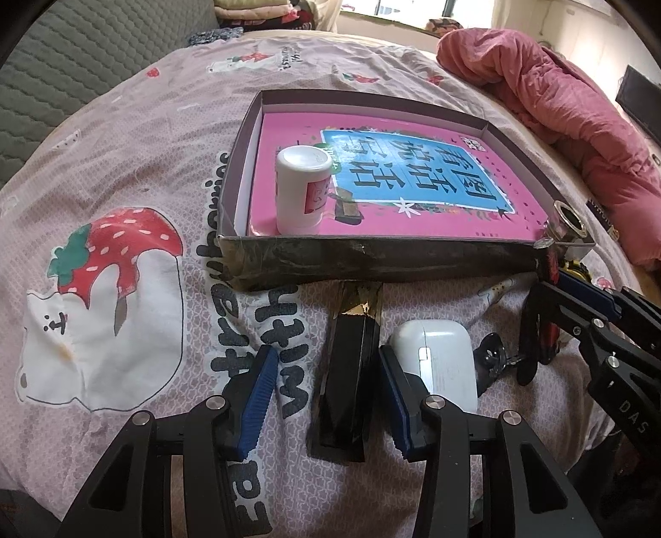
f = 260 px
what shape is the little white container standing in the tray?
it's a short upright cylinder.
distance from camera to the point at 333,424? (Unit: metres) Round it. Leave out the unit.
0.09
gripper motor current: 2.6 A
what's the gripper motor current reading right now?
it's 2.6 A
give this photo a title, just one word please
bedtop
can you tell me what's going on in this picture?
black gripper jaws are in front of a patterned bedsheet with a shallow pink-lined box, a small white container, a black taped item and a rounded white case on it.
